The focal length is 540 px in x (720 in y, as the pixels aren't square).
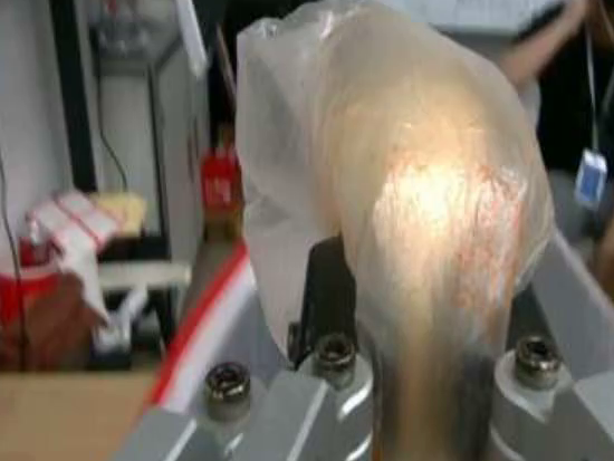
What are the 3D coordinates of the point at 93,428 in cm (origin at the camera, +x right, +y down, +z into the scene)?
(-24.7, 17.3, 66.2)

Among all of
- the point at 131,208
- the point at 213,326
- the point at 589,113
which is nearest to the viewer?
the point at 213,326

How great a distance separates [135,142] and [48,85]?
0.477m

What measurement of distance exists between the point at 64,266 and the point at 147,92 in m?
0.678

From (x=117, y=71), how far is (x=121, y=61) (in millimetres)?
24

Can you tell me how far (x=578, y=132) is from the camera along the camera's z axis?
5.728ft

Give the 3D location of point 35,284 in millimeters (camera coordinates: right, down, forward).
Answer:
(-495, 73, 1047)

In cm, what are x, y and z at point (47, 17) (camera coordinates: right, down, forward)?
(-55.8, -34.7, 121.9)

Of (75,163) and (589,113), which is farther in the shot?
(589,113)

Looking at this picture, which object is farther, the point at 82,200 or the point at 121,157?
the point at 121,157

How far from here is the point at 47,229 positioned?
3.708 feet

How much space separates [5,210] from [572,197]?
1.630 meters

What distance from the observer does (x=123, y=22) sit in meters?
1.698

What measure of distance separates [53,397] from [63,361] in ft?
1.079

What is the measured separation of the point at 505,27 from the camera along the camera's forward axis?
2.386 meters

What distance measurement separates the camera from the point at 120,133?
1687 millimetres

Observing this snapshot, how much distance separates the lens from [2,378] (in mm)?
730

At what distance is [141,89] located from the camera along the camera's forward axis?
1666 millimetres

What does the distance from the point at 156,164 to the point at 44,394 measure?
1.107 m

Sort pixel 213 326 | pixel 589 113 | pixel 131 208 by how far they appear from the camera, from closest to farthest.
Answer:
pixel 213 326 < pixel 131 208 < pixel 589 113

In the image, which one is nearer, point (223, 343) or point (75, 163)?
point (223, 343)

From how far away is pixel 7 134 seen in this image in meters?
1.075

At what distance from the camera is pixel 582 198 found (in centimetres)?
170.3
